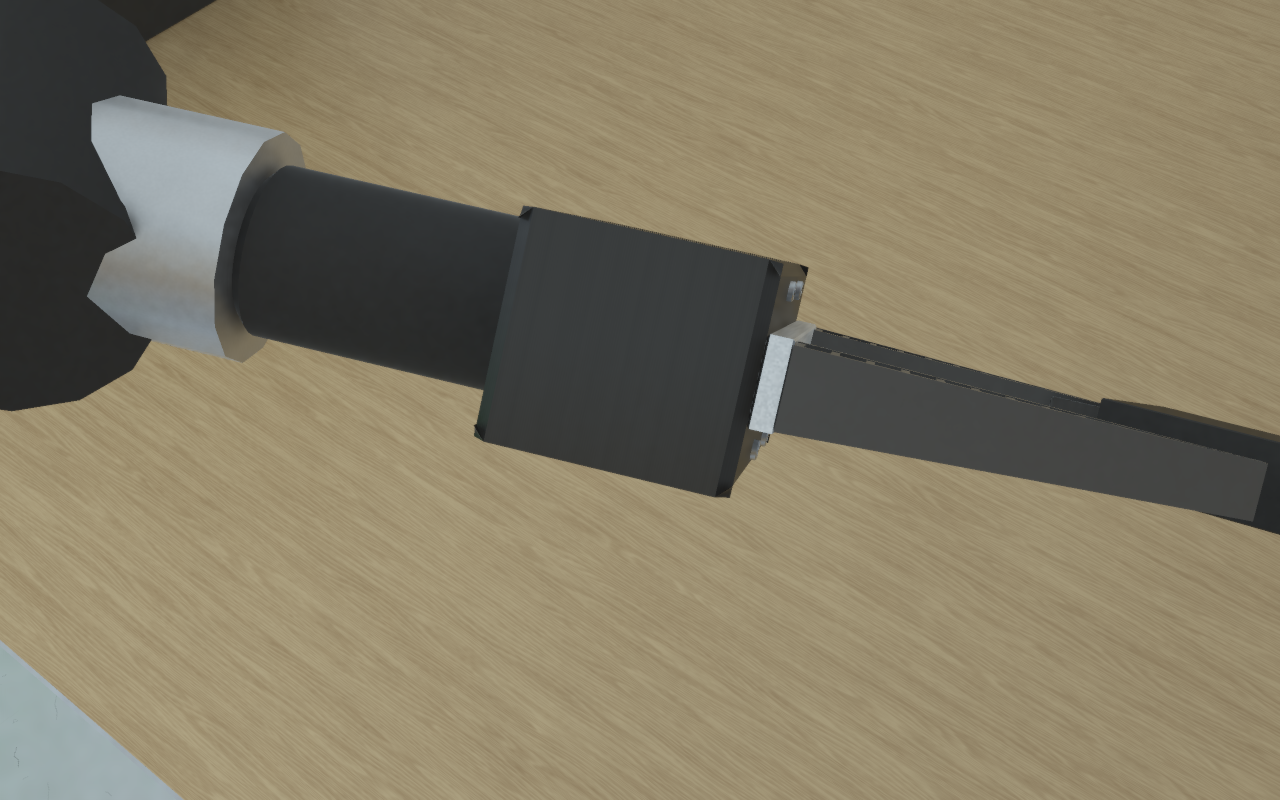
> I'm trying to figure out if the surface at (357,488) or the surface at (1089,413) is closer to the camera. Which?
the surface at (1089,413)
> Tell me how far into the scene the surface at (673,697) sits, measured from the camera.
roughly 166.9 cm
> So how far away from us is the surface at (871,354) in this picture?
roughly 46.6 cm
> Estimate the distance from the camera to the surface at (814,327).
roughly 47.1 cm
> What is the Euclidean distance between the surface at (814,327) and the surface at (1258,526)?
roughly 12.9 cm
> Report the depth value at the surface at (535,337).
roughly 37.0 cm
